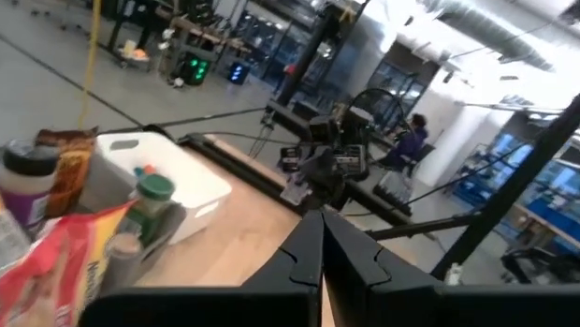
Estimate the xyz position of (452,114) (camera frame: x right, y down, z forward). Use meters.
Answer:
(2.492, -0.746, 4.631)

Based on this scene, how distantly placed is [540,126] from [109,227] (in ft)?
18.136

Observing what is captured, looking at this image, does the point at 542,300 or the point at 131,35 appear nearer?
the point at 542,300

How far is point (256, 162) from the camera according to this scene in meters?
0.945

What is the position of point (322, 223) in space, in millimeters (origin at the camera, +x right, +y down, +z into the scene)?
(10, 18, 92)

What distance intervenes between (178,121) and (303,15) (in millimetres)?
2753

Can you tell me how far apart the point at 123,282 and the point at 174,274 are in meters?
0.102

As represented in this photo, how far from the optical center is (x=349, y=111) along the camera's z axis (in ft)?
2.106

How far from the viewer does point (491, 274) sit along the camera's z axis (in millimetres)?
3826

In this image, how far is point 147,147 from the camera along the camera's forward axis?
56.0 cm

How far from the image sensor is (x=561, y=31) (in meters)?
3.400

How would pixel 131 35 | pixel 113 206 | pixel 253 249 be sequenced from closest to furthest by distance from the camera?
1. pixel 113 206
2. pixel 253 249
3. pixel 131 35

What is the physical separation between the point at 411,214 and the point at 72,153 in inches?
37.40

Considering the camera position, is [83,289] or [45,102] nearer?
[83,289]

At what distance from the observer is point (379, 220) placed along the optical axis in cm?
101.6

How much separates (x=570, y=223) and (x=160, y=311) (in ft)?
16.764

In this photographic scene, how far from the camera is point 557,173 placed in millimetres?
4399

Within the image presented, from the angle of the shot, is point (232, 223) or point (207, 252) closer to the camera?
point (207, 252)

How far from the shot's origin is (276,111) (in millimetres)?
1193

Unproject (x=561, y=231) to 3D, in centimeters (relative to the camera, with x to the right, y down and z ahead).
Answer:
(335.1, 84.2, 368.6)

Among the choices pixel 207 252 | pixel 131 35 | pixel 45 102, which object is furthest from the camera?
pixel 131 35

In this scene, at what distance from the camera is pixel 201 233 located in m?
0.512

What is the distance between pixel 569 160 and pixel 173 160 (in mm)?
5621
